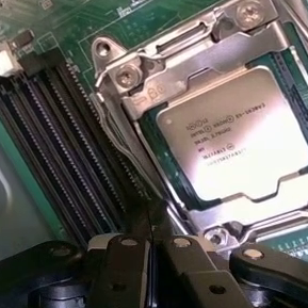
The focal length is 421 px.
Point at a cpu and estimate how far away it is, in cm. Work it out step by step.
Position in the image: (247, 133)
Edges: (182, 169), (295, 113)
Size in pixels = sqrt((295 - 182)^2 + (169 - 113)^2) = 126 px
Physical size ≈ 4.3 cm
Distance = focal length * physical size / size in pixels = 421 * 4.3 / 126 = 14.4 cm
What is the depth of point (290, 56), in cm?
13.5
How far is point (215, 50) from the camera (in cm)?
13.9
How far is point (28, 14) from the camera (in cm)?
16.3
